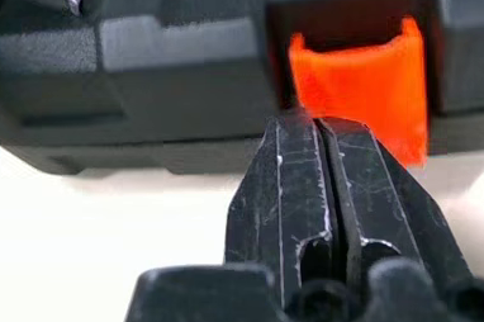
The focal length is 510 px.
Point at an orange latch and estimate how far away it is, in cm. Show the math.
Pixel: (360, 86)
Endpoints: (303, 107), (426, 89)
Span in the image = sqrt((426 - 303)^2 + (107 - 89)^2) = 124 px
Actual span: about 2.7 cm
Depth = focal length * actual span / span in the image = 510 * 2.7 / 124 = 11.1 cm
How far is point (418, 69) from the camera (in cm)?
10.8
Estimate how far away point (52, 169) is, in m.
0.150
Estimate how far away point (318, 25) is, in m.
0.113
